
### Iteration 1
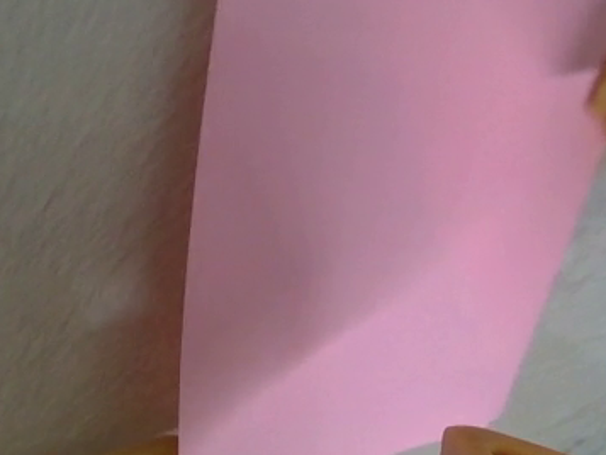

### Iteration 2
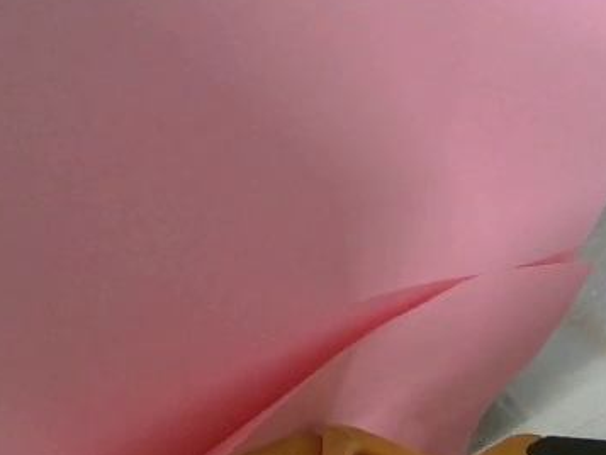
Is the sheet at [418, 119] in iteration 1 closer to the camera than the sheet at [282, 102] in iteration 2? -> no

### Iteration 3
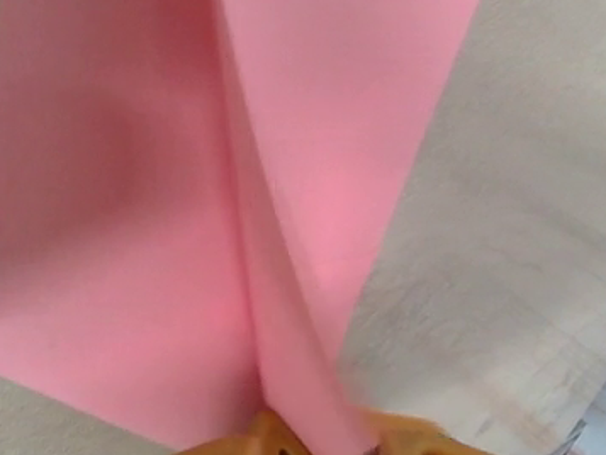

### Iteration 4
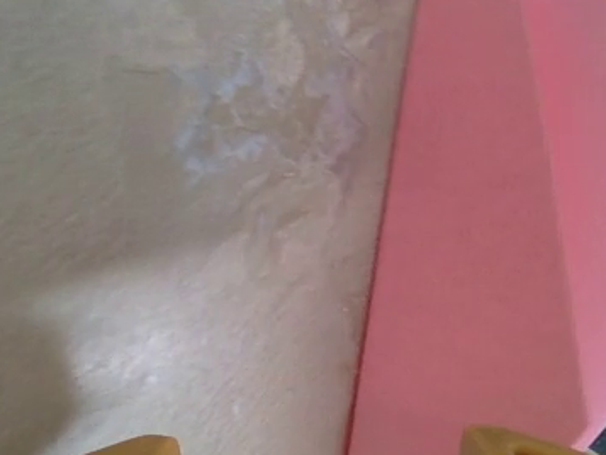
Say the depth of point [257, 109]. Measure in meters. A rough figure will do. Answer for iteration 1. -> 0.08 meters
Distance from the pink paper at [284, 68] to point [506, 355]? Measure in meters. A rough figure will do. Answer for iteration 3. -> 0.25 meters
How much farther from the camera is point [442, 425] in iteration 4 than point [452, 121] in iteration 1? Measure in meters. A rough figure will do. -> 0.02 meters
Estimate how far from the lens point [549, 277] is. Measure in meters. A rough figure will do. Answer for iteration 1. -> 0.15 meters
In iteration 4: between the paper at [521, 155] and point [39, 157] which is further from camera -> the paper at [521, 155]
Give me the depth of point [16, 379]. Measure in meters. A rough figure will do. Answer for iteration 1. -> 0.08 meters
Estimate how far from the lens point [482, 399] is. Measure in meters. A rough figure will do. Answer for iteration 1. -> 0.16 meters
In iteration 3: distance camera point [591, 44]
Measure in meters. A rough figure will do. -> 0.20 meters
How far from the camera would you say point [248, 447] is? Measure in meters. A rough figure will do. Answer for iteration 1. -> 0.11 meters
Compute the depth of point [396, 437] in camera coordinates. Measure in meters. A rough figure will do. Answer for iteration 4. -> 0.14 meters
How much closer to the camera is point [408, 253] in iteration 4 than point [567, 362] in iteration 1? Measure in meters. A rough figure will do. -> 0.04 meters
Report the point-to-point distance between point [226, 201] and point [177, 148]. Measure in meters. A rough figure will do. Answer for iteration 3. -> 0.02 meters
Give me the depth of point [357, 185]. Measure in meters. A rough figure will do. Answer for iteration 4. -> 0.13 meters
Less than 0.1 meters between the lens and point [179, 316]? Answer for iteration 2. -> yes
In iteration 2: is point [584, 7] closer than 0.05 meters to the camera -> no
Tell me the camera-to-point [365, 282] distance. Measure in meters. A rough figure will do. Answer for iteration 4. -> 0.14 meters
